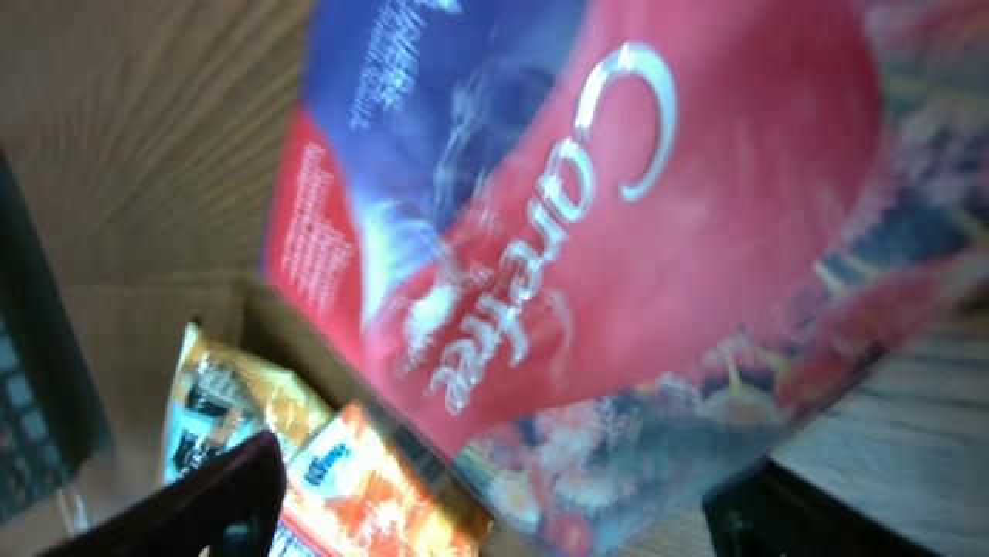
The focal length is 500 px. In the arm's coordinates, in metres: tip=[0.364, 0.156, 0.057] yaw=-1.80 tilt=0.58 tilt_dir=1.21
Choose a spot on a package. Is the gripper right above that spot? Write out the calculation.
Package: pixel (362, 508)
Going straight down, the gripper lands at: (614, 330)
Gap right in the picture ≈ -0.083 m
Gap up in the picture ≈ -0.088 m
Picture right, in the arm's axes = (cos(yaw), sin(yaw)) = (cos(-1.80), sin(-1.80)) = (-0.227, -0.974)
Picture up, in the arm's axes = (-sin(yaw), cos(yaw)) = (0.974, -0.227)
Move = gap right * picture right + gap up * picture up = -0.083 * (-0.227, -0.974) + (-0.088) * (0.974, -0.227) = (-0.067, 0.101) m
New position = tip + move = (0.364, 0.156) + (-0.067, 0.101) = (0.297, 0.257) m
Length of the move = sqrt((-0.067)^2 + 0.101^2) = 0.121 m
Lined up (within 0.02 m)? 0.121 >= 0.02, so no
